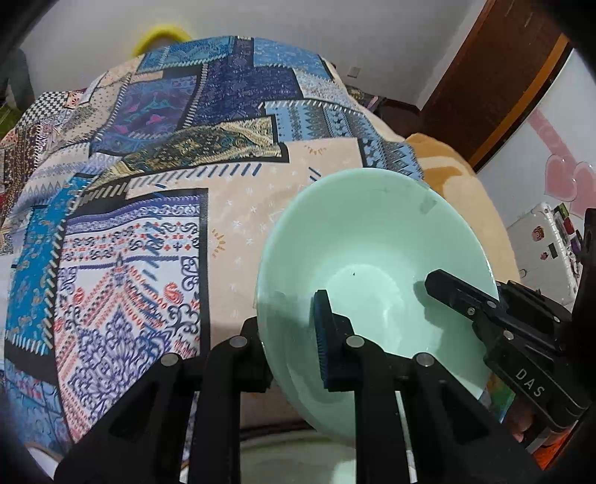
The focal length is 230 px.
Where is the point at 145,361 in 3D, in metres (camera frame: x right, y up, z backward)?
(-0.107, -0.085, -0.118)

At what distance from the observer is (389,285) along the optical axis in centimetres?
14.2

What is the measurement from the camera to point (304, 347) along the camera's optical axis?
10.8 centimetres

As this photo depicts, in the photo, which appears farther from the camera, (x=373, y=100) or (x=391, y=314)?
(x=373, y=100)

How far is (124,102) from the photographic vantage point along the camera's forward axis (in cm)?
31.7

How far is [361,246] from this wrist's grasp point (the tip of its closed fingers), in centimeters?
5.3

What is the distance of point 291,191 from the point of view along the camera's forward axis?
20.4 centimetres

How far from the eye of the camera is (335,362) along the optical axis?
70 mm

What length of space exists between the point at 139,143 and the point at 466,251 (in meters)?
0.42

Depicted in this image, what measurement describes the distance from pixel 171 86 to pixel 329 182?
1.630 ft

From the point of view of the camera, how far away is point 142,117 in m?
0.30

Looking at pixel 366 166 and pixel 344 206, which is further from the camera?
pixel 366 166

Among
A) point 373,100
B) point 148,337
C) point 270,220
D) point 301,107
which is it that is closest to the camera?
point 148,337

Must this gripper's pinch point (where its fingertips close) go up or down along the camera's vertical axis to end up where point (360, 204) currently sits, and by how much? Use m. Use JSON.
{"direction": "up", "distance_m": 0.056}

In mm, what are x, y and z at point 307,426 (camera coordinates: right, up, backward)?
(6, -123, -115)

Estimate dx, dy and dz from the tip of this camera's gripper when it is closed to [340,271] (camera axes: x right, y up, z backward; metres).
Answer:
(0.026, 0.016, -0.008)

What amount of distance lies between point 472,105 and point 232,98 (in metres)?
1.91

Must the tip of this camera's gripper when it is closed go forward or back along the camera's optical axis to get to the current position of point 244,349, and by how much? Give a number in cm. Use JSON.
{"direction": "back", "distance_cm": 5.7}

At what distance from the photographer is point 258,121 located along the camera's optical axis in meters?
0.32

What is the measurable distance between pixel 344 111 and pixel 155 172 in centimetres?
32.6

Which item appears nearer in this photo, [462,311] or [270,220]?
[462,311]

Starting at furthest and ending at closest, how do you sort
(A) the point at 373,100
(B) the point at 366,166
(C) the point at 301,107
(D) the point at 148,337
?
(A) the point at 373,100 → (C) the point at 301,107 → (B) the point at 366,166 → (D) the point at 148,337

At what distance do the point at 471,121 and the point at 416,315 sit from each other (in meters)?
1.99

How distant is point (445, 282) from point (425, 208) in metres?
0.05

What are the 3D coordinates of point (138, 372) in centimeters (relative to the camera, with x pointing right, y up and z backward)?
(-11.4, -9.4, -11.3)

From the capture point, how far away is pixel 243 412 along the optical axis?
0.375ft

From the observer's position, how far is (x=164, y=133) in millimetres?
301
